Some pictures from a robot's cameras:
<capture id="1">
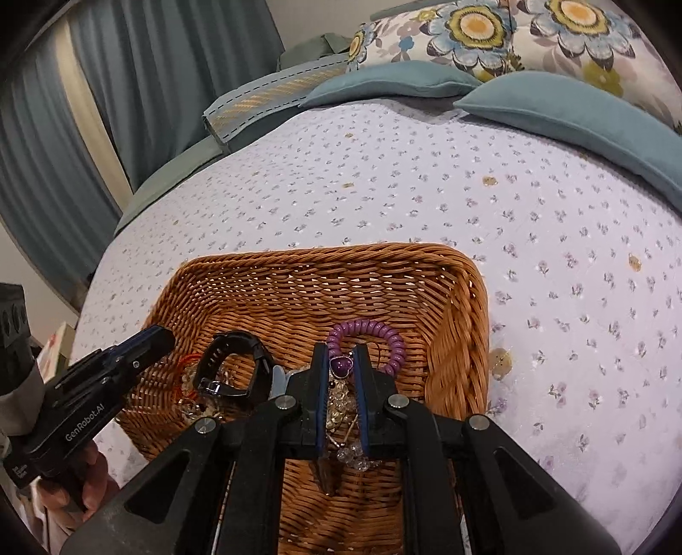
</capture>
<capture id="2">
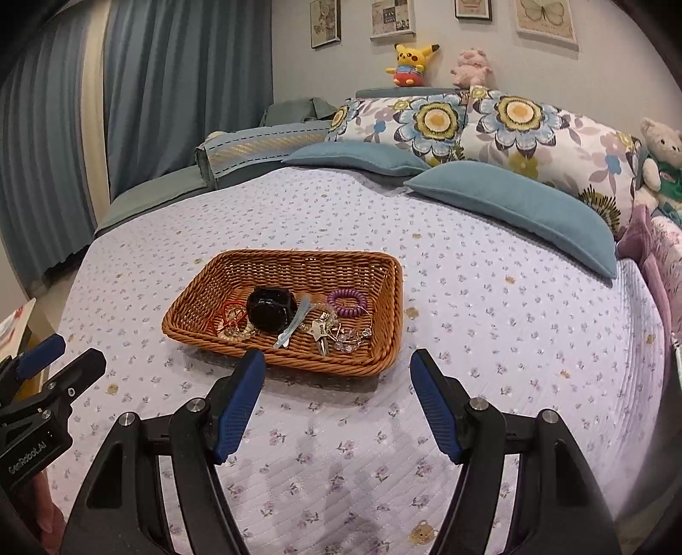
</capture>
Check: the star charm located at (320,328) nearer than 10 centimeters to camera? Nope.
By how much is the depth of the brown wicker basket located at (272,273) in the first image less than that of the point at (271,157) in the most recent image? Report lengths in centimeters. 89.3 centimeters.
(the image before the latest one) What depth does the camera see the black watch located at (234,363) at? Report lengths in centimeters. 20.4 centimeters.
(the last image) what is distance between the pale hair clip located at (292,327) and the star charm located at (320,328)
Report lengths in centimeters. 4.0 centimeters.
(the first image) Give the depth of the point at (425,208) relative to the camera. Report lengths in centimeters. 30.3 centimeters.
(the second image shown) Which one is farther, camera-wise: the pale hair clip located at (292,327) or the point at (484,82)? The point at (484,82).
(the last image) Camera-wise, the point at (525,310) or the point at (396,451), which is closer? The point at (396,451).
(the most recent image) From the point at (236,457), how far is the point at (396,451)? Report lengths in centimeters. 15.2 centimeters.
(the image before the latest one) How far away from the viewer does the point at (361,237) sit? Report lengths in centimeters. 28.2 centimeters.
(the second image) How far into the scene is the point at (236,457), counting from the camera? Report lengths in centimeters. 19.8 centimeters.
